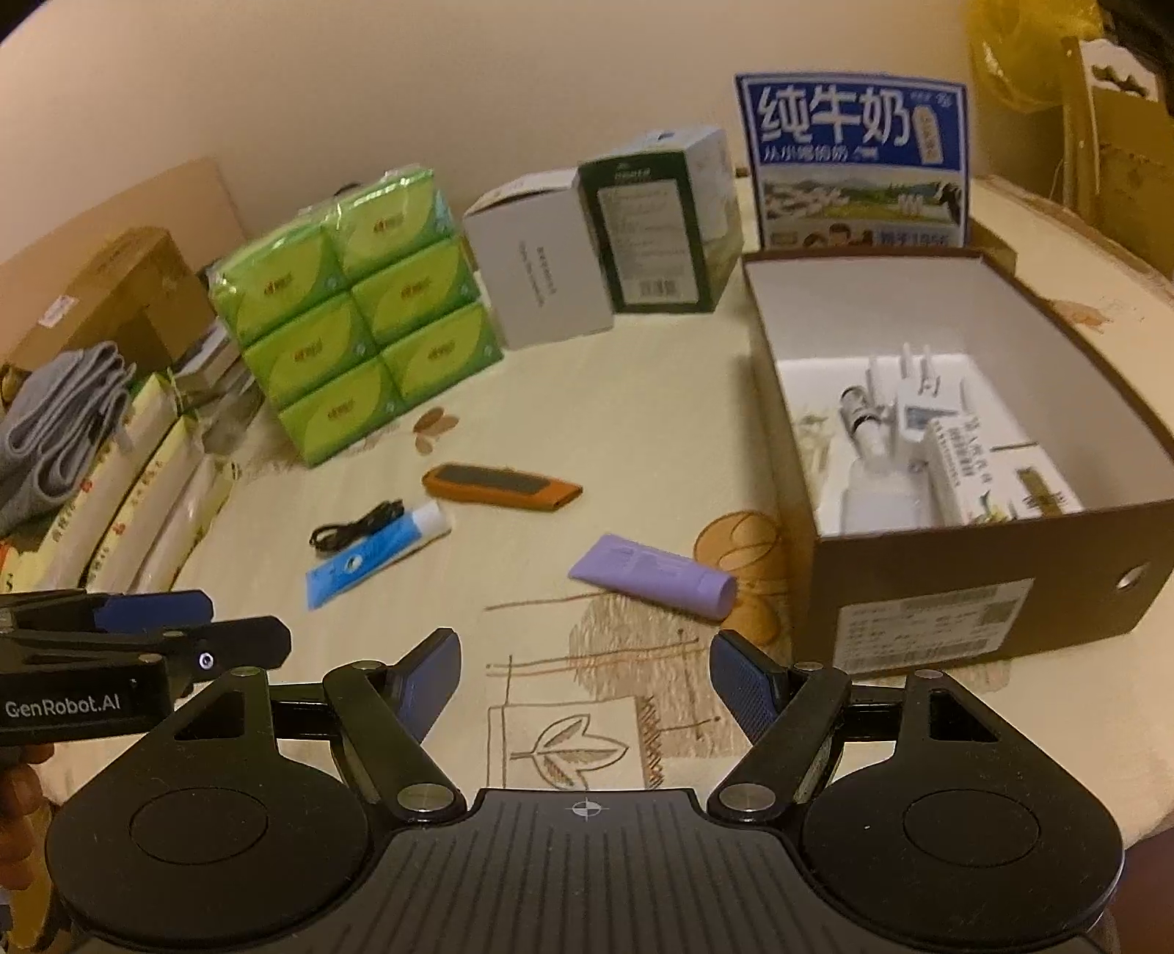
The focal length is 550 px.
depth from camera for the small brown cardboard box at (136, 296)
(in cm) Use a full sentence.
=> The z-distance from the camera to the small brown cardboard box at (136, 296) is 65.3 centimeters.
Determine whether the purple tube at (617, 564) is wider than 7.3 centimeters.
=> No.
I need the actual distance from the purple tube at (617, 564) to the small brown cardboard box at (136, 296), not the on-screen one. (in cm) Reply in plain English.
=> Straight-line distance, the purple tube at (617, 564) to the small brown cardboard box at (136, 296): 94.0 centimeters.
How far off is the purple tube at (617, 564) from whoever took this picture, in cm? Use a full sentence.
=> From the viewpoint of this photo, the purple tube at (617, 564) is 35.0 centimeters away.
